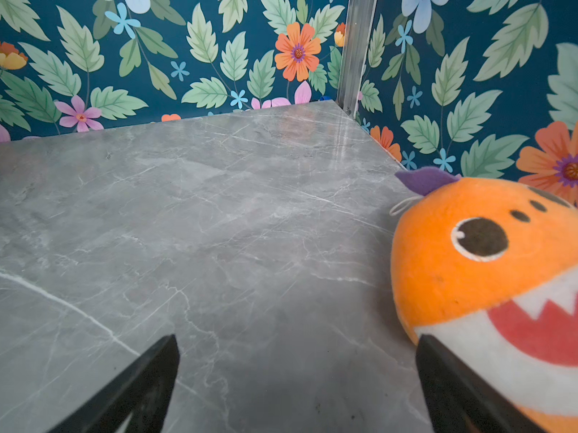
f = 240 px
Looking through the camera, point 56,132 is about 40.4 centimetres away.
Seen from the camera, point 143,249 lies at a depth of 23.3 centimetres.
Of the two, point 230,334 and point 178,177, the farther is point 178,177.
